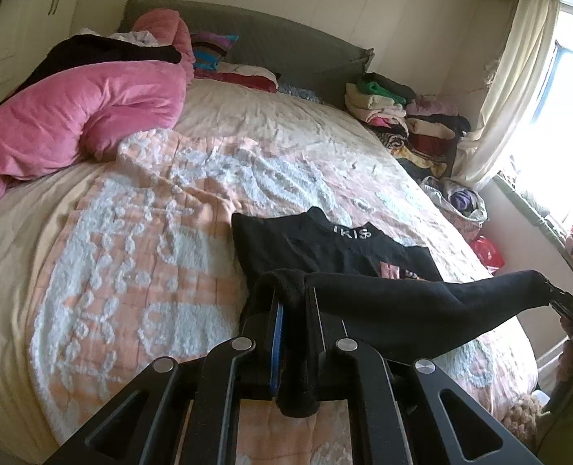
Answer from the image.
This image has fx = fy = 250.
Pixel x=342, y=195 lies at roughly 58.4 cm from the camera.
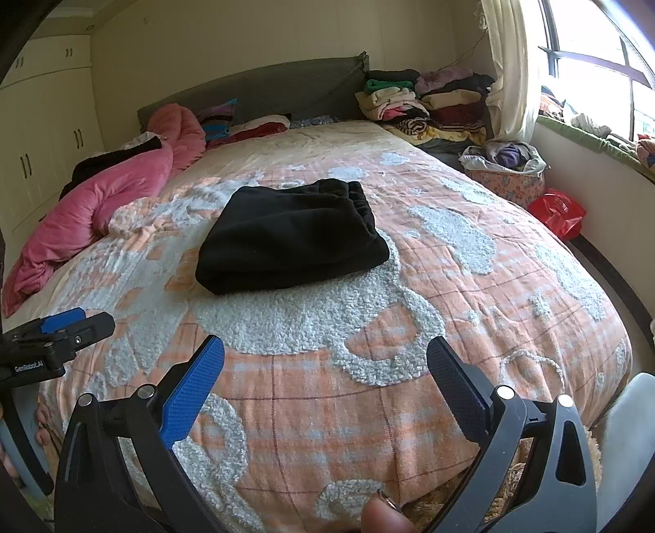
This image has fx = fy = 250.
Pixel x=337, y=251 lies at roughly 23.7 cm from the camera.
